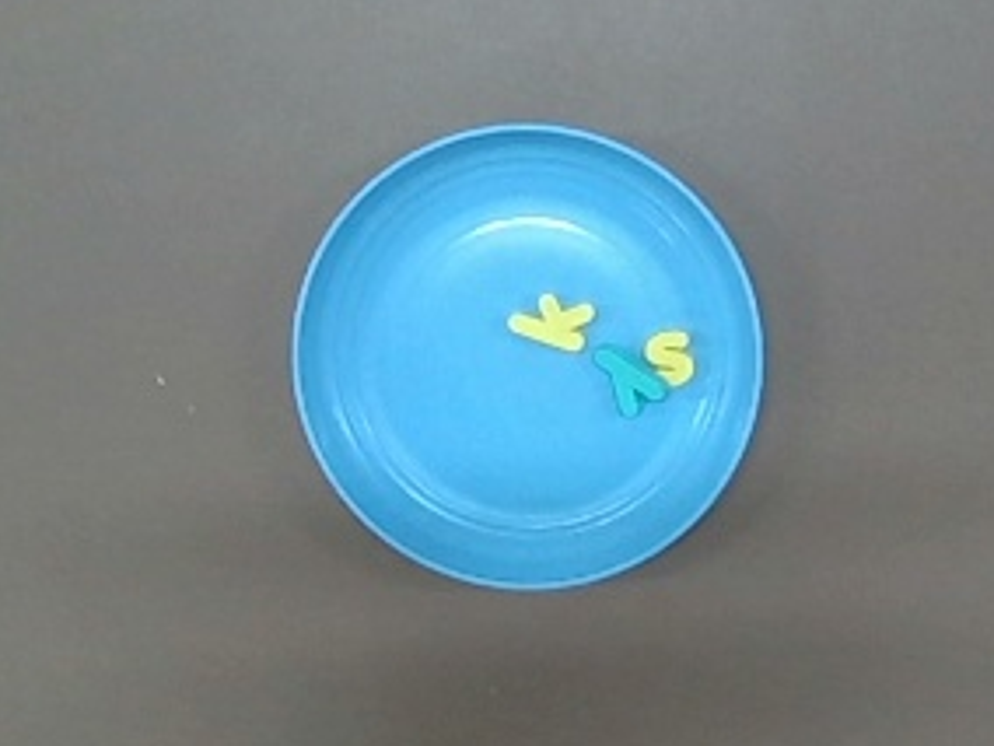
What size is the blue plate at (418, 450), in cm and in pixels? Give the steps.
Physical size ≈ 19.9 cm
Edges: (362, 190), (696, 525)
Size in pixels = √((696 - 362)² + (525 - 190)²) = 473 px
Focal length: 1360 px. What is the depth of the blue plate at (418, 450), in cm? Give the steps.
Depth = focal length · physical size / size in pixels = 1360 · 19.9 / 473 = 57.2 cm
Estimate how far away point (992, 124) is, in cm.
57.7
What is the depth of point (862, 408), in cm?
59.6
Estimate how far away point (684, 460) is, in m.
0.585
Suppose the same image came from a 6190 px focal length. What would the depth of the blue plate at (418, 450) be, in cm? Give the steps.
Depth = focal length · physical size / size in pixels = 6190 · 19.9 / 473 = 260.4 cm
